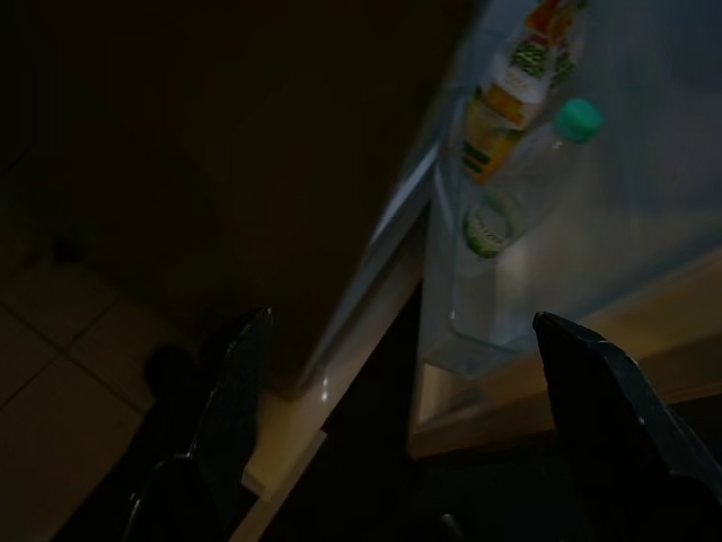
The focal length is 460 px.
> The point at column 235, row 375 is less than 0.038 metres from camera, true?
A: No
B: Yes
A
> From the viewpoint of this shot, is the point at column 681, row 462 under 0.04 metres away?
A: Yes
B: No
B
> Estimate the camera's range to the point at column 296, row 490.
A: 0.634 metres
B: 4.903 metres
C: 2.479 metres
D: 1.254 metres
A
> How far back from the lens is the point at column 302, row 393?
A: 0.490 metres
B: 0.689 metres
B
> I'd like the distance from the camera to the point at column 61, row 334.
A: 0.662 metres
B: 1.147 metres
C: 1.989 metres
A
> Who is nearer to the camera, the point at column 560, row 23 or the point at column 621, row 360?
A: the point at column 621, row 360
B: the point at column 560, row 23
A
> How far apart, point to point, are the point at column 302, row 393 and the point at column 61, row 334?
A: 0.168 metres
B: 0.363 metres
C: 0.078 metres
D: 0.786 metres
B
